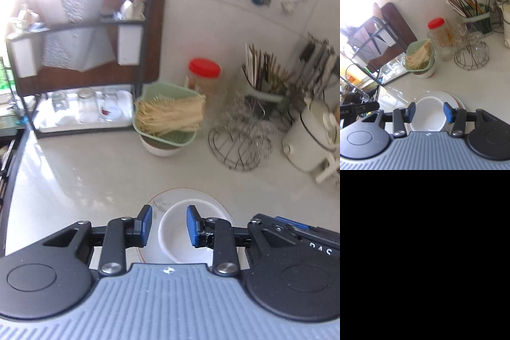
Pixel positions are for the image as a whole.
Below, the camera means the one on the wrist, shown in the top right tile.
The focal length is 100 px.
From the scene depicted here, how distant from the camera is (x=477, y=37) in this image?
0.280m

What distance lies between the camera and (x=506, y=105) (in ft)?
0.743

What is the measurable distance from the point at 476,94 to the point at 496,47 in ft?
0.890

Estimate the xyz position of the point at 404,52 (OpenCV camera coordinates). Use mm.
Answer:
(-95, -154, 439)

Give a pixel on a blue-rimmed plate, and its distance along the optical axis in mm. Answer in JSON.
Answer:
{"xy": [460, 103], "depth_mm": 281}

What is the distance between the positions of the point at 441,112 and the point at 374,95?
59.3 centimetres

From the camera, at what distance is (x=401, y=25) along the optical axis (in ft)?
1.391

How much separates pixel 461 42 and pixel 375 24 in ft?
1.265

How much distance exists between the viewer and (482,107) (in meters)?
0.270

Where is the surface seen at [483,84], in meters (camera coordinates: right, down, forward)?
(0.210, -0.001, 0.308)

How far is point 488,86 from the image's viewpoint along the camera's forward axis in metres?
0.296

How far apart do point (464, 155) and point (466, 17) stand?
504 mm

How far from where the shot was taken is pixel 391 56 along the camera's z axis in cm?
53.5

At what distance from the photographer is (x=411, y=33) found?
46.2 centimetres

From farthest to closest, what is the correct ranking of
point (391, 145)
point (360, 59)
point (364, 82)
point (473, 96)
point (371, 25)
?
point (364, 82)
point (360, 59)
point (371, 25)
point (473, 96)
point (391, 145)

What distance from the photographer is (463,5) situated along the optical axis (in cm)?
31.9

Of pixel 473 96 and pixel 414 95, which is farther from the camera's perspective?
pixel 414 95

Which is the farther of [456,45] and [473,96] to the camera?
[456,45]

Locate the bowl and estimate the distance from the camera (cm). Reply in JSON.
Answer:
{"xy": [428, 115], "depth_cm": 30.8}
